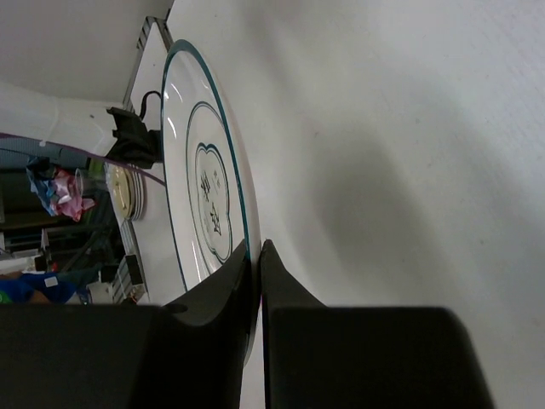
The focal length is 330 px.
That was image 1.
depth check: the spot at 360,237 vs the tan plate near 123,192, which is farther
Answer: The tan plate near 123,192
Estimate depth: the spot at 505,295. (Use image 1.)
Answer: 253 mm
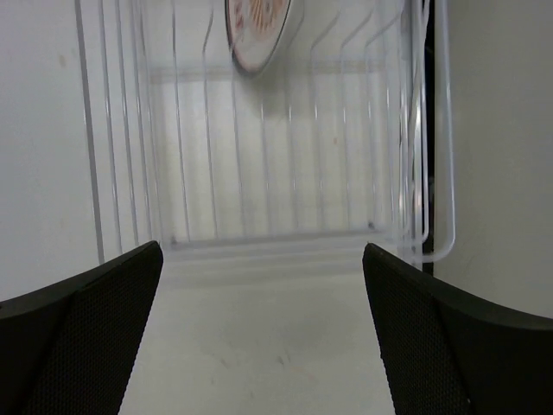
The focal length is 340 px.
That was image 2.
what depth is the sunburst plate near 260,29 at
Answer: 284 mm
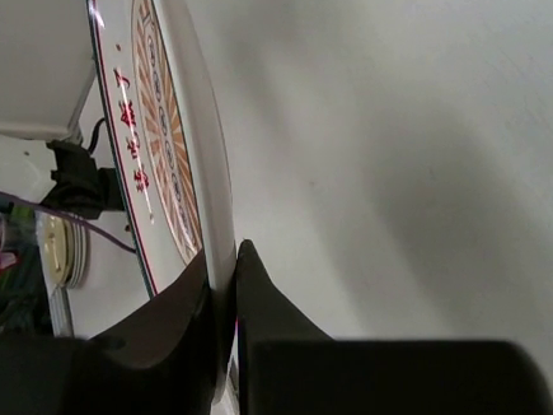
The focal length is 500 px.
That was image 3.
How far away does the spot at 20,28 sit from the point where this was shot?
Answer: 780 mm
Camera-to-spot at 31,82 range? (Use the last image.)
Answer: 877 mm
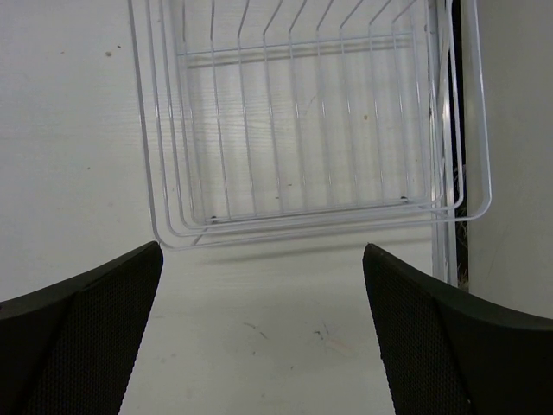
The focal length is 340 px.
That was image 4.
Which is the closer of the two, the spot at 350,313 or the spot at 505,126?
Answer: The spot at 505,126
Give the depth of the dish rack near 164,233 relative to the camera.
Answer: 416 mm
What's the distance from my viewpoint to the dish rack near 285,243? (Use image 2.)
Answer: 403 mm
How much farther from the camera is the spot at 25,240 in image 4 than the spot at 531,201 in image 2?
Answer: 129 mm
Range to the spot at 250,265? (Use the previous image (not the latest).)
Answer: 119 mm
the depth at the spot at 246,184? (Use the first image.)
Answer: 129 mm
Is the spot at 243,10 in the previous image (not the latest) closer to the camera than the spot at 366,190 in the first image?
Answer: No
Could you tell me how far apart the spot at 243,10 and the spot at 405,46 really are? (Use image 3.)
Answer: 230 mm
